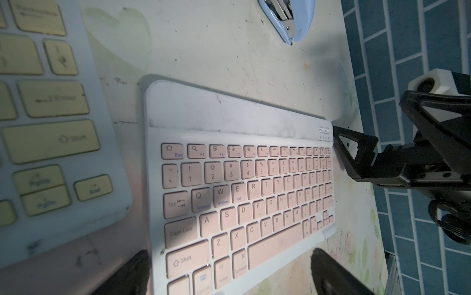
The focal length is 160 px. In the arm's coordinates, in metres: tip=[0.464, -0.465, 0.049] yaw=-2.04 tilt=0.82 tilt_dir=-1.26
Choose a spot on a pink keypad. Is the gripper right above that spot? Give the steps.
Pink keypad: pixel (241, 191)
Going straight down, the gripper lands at: (210, 237)
Gap right in the picture ~ 0.028 m
Gap up in the picture ~ 0.027 m
Picture right, in the arm's axes = (cos(yaw), sin(yaw)) = (cos(-2.04), sin(-2.04)) = (-0.452, -0.892)
Picture up, in the arm's axes = (-sin(yaw), cos(yaw)) = (0.892, -0.452)
Move = gap right * picture right + gap up * picture up = 0.028 * (-0.452, -0.892) + 0.027 * (0.892, -0.452) = (0.011, -0.037) m
Goal = tip + move = (0.464, -0.465) + (0.011, -0.037) = (0.475, -0.502) m
Length of the move = sqrt(0.011**2 + (-0.037)**2) = 0.039 m
Lined up (within 0.02 m)? 0.039 >= 0.02, so no
